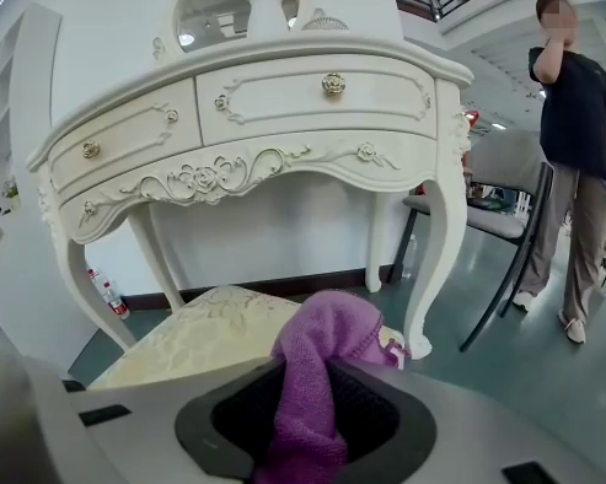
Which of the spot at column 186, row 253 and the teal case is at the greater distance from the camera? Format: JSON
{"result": null}

At which pixel can you see the cloth, and how far away, in mm? Format: JSON
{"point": [310, 430], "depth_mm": 71}

Depth-wise, the spot at column 439, row 297 or the spot at column 411, row 175: which comes first? Format: JSON
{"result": "spot at column 411, row 175"}

How far is the spot at column 229, row 119 to the spot at column 263, row 281, in mm? Format: JSON
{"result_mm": 699}

What's the distance to the seat at pixel column 199, row 324 from the camera position, in mm? Format: JSON
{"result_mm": 159}

